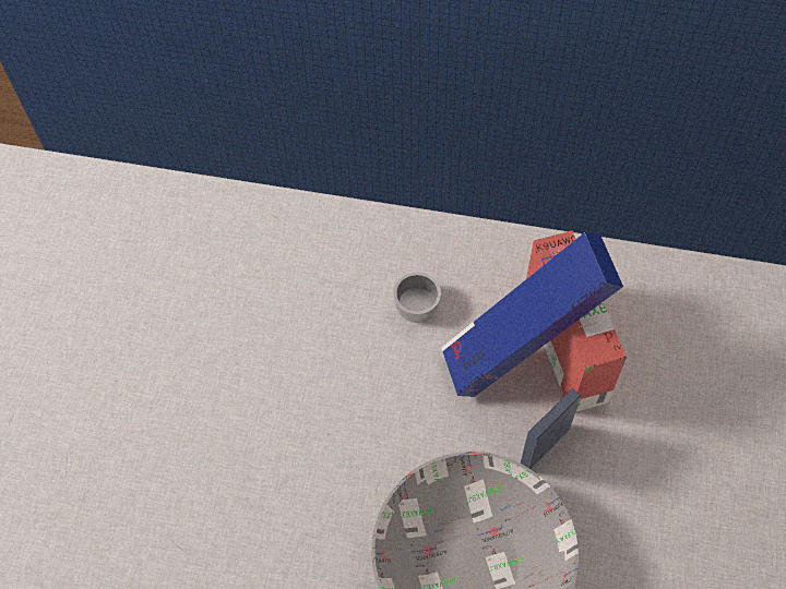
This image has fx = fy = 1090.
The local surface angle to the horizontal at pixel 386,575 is 50°.
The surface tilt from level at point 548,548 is 40°.
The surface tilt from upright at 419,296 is 90°.
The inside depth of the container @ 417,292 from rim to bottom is 19 mm.
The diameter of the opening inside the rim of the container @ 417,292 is 35 mm.
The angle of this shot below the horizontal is 61°.
